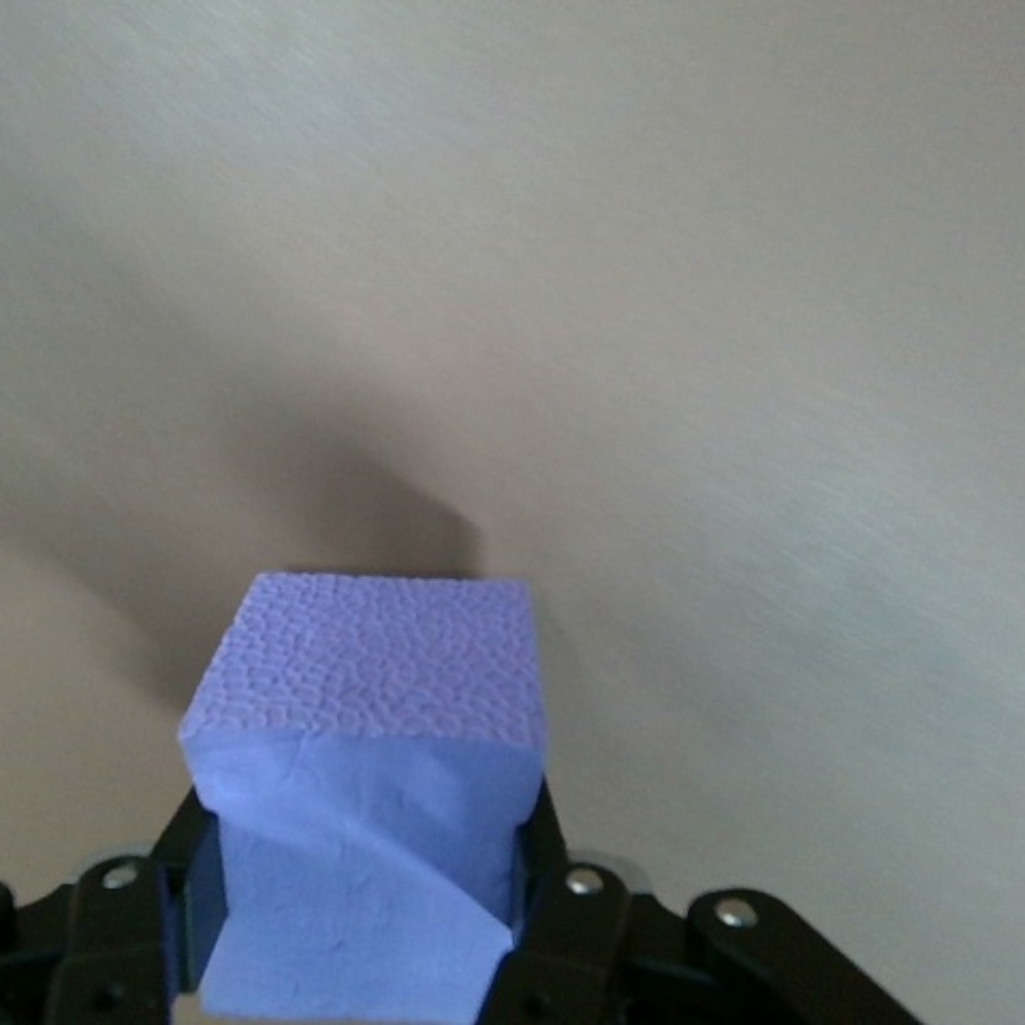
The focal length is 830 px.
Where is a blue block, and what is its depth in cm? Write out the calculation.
Position in the image: (364, 727)
Edges: (199, 792), (532, 804)
Size in pixels = sqrt((532 - 199)^2 + (804 - 792)^2) = 333 px
Actual size ≈ 5.3 cm
Distance from the camera = focal length * actual size / size in pixels = 830 * 5.3 / 333 = 13.2 cm
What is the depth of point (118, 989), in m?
0.086
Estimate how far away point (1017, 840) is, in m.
0.221
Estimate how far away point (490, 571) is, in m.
0.201
